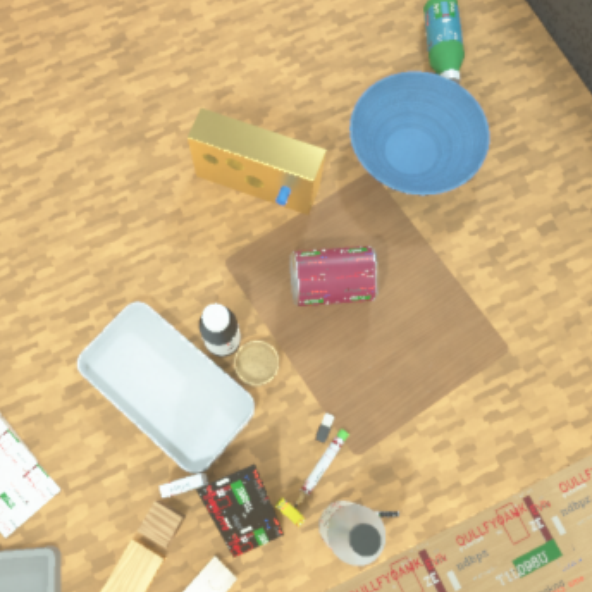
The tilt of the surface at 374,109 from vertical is 45°.
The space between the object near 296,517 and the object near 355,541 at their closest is 2.2 centimetres.
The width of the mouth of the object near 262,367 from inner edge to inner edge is 5.5 centimetres.
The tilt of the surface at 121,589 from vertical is 90°.
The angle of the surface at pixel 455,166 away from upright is 49°.
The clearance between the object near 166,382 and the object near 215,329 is 1.1 centimetres.
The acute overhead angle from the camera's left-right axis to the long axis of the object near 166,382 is 40°.
